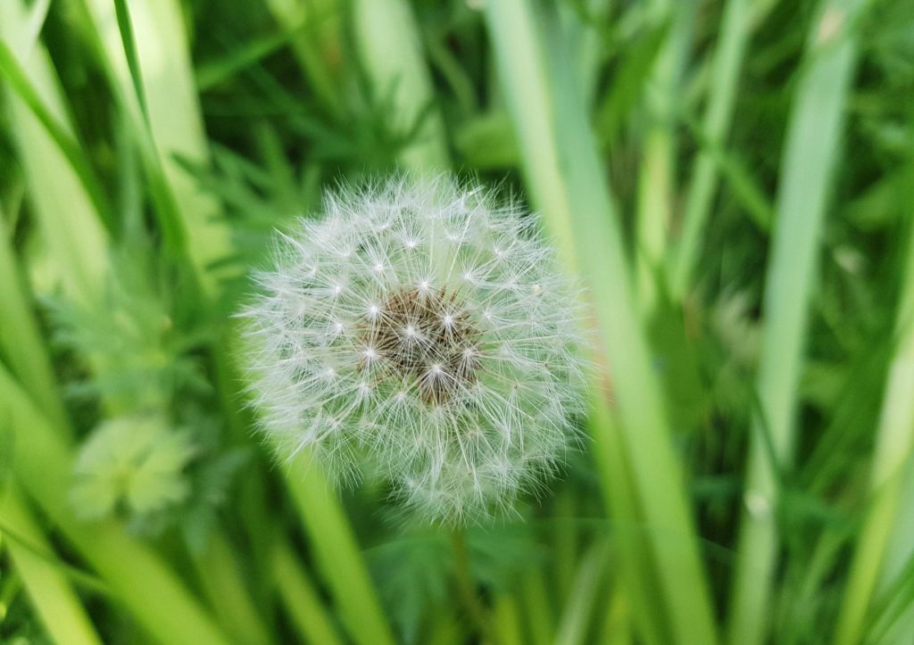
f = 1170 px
I'm about to grab the brown seed head center. How wide is it? Give it in mm.
Answer:
15 millimetres
what depth is the brown seed head center at
1: 295 millimetres
2: 75 millimetres
3: 587 millimetres
4: 149 millimetres
Answer:
4
